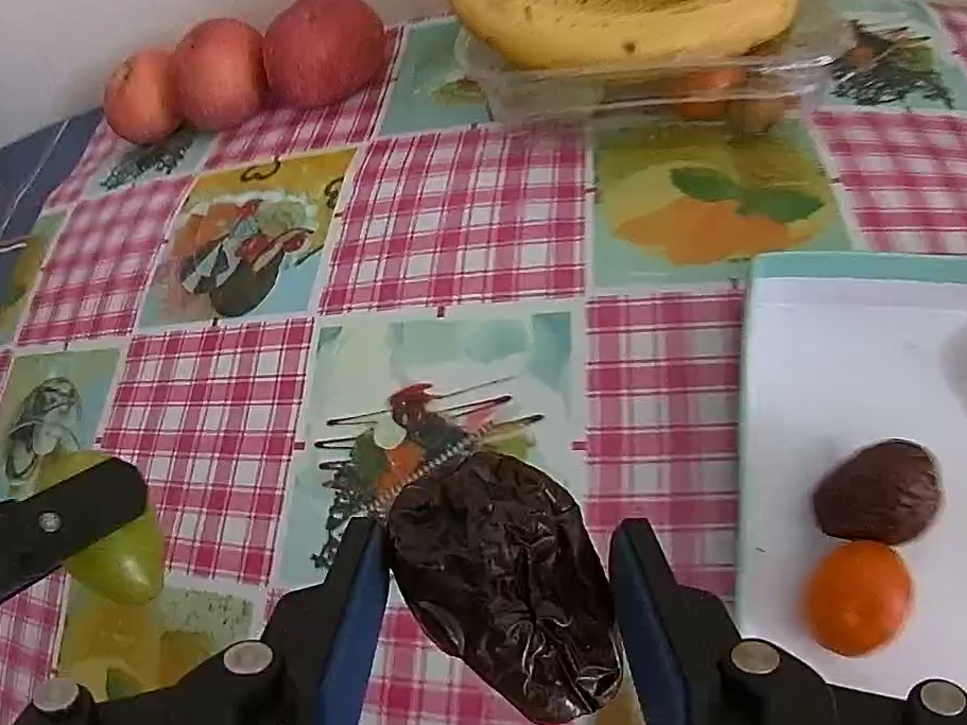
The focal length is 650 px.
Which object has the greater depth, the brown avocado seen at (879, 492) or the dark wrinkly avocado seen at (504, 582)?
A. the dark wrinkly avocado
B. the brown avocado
B
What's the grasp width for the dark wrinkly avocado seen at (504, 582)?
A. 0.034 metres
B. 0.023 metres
A
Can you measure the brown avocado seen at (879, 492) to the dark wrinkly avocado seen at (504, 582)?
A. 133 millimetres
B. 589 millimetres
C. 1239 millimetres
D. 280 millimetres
A
